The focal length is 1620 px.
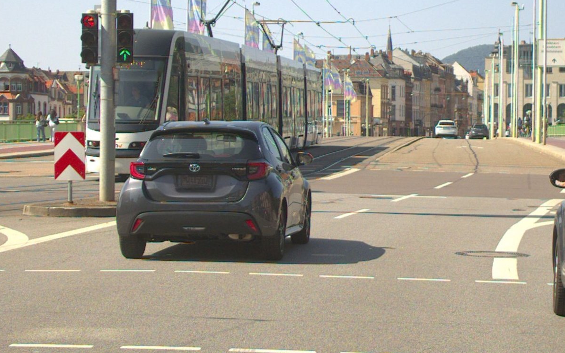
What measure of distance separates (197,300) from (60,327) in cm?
190

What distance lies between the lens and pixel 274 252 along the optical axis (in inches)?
647

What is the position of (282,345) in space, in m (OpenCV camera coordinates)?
(0.00, 1.13, 10.92)

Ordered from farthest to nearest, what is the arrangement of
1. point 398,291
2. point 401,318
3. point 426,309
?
point 398,291, point 426,309, point 401,318

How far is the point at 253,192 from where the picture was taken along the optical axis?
16.3m

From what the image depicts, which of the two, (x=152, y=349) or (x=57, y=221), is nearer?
(x=152, y=349)

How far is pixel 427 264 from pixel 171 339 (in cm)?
642

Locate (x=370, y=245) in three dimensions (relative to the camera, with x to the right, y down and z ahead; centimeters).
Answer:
(108, 84, 1980)

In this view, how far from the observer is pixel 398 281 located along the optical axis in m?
15.3

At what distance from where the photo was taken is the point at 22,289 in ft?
46.5

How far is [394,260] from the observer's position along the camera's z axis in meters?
17.6

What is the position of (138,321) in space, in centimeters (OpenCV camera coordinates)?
(-107, 107, 1204)

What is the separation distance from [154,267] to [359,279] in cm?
221

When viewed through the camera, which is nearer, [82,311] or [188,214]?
[82,311]

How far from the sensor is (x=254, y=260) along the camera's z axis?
17.2 metres

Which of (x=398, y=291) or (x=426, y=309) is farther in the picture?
(x=398, y=291)

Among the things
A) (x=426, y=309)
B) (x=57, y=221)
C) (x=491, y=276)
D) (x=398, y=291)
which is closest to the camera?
(x=426, y=309)

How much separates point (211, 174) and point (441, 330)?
4.93 meters

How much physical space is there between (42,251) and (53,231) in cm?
345

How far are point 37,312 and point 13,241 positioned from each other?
304 inches

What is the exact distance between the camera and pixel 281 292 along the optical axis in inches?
554

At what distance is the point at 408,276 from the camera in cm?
1587

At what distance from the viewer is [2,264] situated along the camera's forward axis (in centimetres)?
1682
